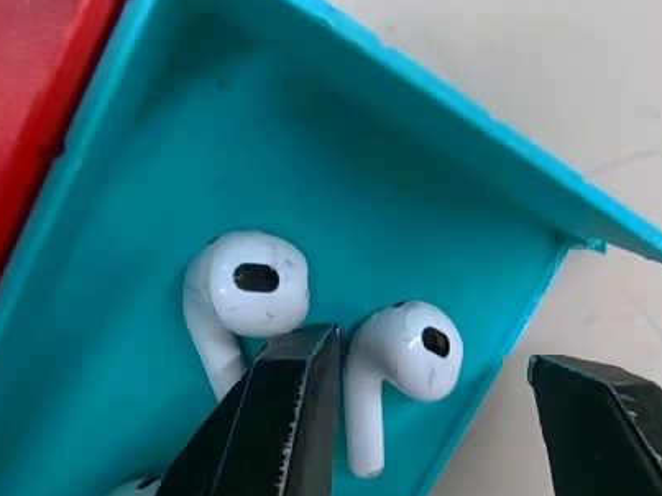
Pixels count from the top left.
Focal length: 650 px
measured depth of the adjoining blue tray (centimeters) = 9.1
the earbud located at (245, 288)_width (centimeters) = 2.0
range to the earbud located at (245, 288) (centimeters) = 8.9
